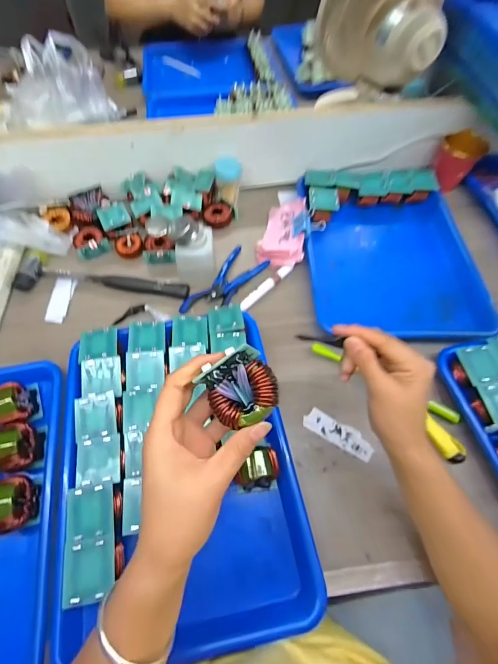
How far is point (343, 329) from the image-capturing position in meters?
0.290

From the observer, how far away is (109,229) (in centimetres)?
49.1

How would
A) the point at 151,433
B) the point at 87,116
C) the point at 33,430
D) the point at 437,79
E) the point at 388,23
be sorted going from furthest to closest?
1. the point at 437,79
2. the point at 87,116
3. the point at 388,23
4. the point at 33,430
5. the point at 151,433

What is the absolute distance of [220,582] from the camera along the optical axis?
354mm

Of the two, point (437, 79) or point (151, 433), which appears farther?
point (437, 79)

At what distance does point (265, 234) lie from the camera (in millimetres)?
552

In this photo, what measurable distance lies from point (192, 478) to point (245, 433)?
4.3 cm

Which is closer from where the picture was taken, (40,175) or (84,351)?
(84,351)

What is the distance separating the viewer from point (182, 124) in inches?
18.89

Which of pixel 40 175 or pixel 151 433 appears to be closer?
pixel 151 433

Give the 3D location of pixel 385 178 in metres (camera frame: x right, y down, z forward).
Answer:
(0.233, -0.268, 0.556)

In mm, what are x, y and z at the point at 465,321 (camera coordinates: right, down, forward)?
(312, -20, 501)

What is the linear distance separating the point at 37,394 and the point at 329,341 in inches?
14.37

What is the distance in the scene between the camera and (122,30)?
3.626 feet

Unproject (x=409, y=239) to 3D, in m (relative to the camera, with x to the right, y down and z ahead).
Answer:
(0.275, -0.165, 0.575)

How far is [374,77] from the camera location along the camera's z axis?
55.2 centimetres

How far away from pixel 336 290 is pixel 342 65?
0.429 m

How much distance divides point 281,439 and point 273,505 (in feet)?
0.222

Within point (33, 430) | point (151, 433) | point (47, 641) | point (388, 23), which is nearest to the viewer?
point (151, 433)

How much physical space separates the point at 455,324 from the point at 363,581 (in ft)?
1.159

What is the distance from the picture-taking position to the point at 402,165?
647mm

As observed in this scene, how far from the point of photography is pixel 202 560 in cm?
35.9

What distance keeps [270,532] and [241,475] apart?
60mm
